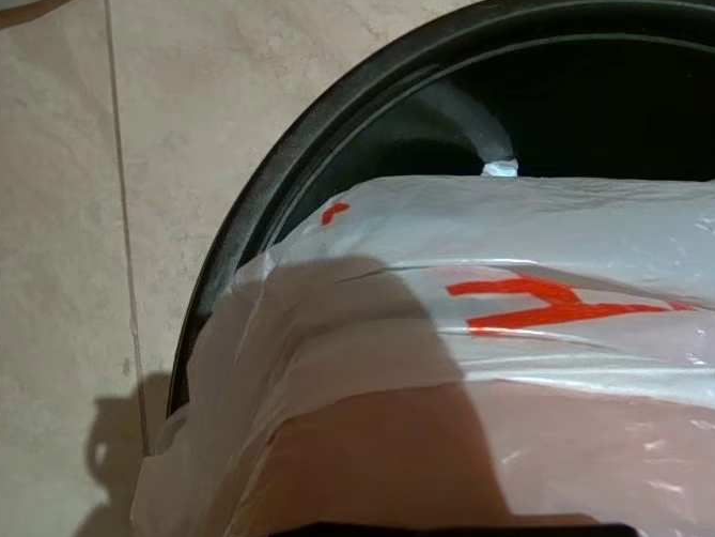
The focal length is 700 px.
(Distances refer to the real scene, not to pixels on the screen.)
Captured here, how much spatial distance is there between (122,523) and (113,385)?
8.0cm

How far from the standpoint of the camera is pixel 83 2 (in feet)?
1.57

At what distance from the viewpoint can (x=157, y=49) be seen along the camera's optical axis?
0.48 metres

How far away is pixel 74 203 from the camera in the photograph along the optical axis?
0.45 meters

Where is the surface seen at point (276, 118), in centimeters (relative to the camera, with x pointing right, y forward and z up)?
(-5.7, 47.5, 10.5)

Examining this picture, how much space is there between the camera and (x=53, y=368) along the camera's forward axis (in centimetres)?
42.2

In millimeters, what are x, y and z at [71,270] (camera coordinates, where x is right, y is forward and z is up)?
(-184, 436, -1)

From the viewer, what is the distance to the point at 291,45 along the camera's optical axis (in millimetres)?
490

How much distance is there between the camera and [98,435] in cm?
41.8

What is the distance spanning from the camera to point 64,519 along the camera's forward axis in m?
0.41

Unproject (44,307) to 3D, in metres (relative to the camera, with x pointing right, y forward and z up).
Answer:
(-0.197, 0.429, -0.024)

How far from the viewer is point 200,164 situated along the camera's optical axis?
46.2 centimetres

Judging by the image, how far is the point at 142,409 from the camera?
0.42 meters
